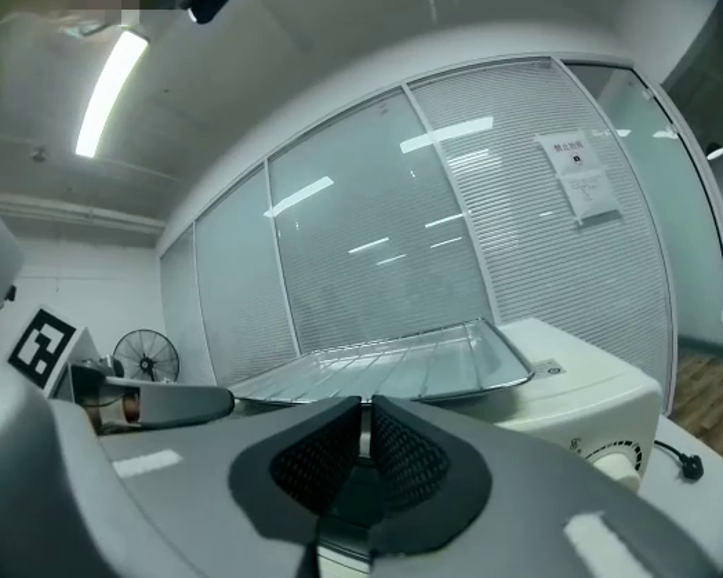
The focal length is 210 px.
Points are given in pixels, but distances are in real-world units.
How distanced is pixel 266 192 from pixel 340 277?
0.862 meters

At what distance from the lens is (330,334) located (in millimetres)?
1113

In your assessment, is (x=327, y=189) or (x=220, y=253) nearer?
(x=327, y=189)

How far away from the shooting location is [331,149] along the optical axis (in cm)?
113.9

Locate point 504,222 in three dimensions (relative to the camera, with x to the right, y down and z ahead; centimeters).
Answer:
(62.1, -29.4, 78.0)

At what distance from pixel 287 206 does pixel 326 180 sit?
0.305 metres

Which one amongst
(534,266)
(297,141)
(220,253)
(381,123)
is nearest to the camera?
(534,266)

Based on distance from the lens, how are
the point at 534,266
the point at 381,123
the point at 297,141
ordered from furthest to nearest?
1. the point at 297,141
2. the point at 381,123
3. the point at 534,266

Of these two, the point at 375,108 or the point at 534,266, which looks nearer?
the point at 534,266

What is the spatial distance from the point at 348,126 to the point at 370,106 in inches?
7.32

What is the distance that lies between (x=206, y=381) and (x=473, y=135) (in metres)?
2.752

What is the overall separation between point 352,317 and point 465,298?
55.5cm

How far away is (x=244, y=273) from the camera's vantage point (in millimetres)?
1386

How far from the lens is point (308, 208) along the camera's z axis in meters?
1.184

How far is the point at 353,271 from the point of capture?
106.0 cm

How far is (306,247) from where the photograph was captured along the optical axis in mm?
1181

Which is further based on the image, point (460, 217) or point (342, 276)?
point (342, 276)

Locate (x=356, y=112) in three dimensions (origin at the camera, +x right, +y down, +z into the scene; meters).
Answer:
(-0.037, -1.109, 1.085)

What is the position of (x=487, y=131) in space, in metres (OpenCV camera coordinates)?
(0.620, -0.789, 0.795)

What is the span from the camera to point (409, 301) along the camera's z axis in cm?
94.7

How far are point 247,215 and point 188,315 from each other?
4.097 ft

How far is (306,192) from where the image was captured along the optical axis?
1194 mm

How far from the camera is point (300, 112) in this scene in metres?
1.248
